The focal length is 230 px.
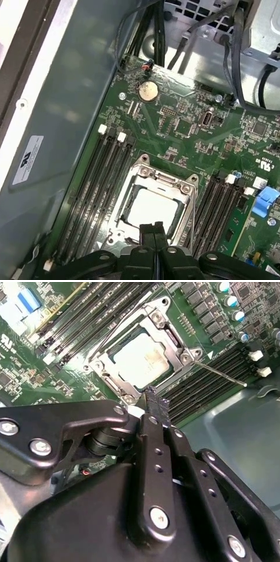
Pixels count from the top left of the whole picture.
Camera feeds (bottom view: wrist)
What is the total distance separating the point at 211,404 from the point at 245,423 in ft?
0.15

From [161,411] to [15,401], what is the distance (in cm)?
17.8

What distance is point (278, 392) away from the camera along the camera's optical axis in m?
0.21

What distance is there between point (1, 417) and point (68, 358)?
15.8cm

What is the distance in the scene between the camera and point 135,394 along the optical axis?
23.6 centimetres

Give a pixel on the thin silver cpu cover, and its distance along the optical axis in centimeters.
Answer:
(174, 356), 21.6 centimeters

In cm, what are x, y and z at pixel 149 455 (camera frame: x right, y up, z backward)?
(0.4, -1.3, -8.9)

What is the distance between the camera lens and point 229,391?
0.805 feet

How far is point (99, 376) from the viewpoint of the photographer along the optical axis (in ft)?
0.74

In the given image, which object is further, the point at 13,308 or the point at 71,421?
the point at 13,308

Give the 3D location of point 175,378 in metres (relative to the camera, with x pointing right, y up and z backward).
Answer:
(0.035, 0.044, -0.234)

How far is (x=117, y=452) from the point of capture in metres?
0.11

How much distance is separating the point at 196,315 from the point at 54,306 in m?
0.12

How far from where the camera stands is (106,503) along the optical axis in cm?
6.8

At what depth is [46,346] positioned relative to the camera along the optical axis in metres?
0.20

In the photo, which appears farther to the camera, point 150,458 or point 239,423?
point 239,423

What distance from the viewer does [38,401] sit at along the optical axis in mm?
244

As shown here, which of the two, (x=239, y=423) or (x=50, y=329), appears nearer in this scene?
(x=50, y=329)
